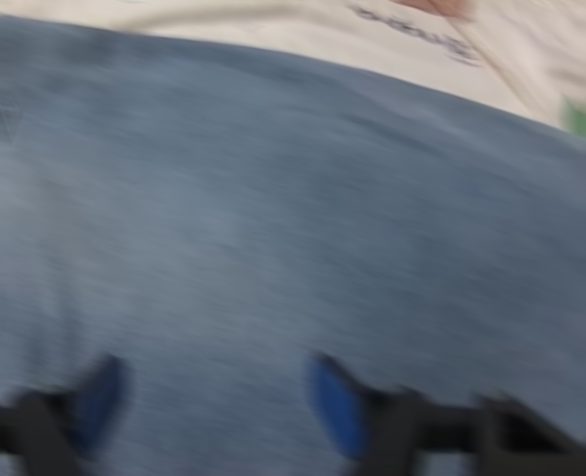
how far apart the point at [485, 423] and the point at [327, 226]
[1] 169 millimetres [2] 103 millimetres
1

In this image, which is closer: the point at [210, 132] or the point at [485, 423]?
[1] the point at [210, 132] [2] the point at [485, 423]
2

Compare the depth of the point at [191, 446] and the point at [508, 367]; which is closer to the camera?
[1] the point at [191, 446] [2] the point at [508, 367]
1

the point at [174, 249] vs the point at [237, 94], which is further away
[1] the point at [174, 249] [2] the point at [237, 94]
2

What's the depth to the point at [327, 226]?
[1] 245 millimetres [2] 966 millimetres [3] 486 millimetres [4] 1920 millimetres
1

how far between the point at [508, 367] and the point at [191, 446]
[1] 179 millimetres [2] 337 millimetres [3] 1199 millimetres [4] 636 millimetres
1

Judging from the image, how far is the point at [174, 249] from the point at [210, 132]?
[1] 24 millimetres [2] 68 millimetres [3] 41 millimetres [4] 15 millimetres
2

